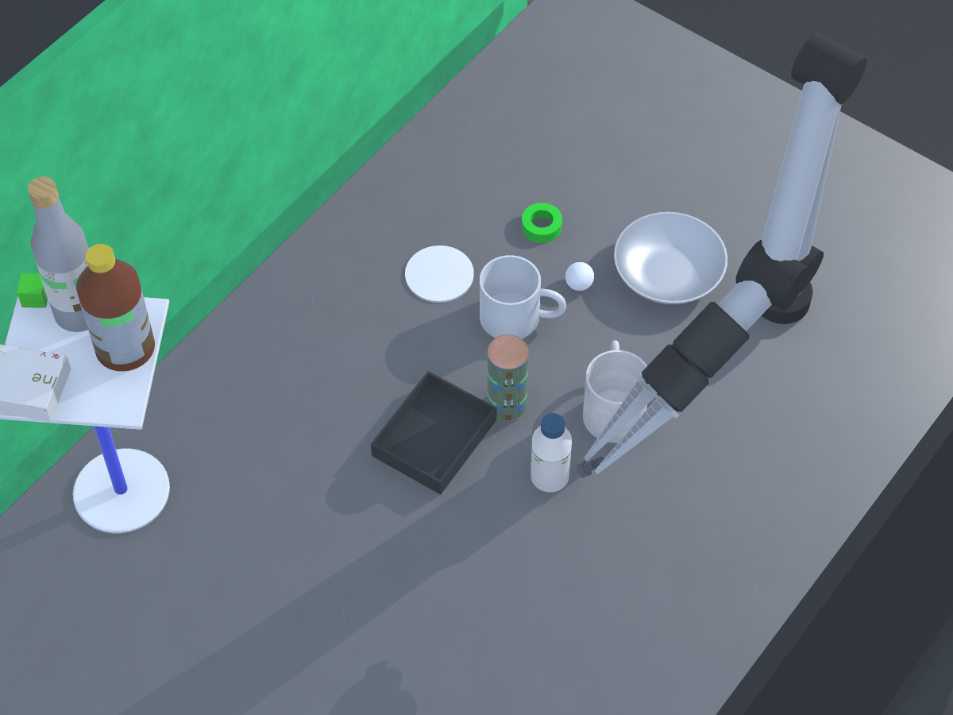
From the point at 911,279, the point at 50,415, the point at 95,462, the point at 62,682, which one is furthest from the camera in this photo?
the point at 911,279

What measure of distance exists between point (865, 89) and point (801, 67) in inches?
68.65

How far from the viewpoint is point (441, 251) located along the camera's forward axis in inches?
105.23

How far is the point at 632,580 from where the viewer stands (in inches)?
94.06

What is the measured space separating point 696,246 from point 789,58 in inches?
54.54

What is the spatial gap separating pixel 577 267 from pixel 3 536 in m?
0.846

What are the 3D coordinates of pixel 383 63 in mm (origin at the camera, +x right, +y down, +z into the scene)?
(-139, -442, 2845)

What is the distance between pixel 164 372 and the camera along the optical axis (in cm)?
256.4

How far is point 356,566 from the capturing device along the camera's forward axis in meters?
2.401

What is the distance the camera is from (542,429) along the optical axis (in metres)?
2.367

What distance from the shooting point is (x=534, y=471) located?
2.437 meters

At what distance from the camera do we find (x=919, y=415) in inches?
99.38

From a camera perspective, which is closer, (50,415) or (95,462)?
(50,415)

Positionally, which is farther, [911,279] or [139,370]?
[911,279]

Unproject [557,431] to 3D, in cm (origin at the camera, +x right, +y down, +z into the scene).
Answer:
(10.1, 9.3, 236.0)

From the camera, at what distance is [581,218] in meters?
2.710

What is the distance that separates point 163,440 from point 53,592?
25.2 centimetres
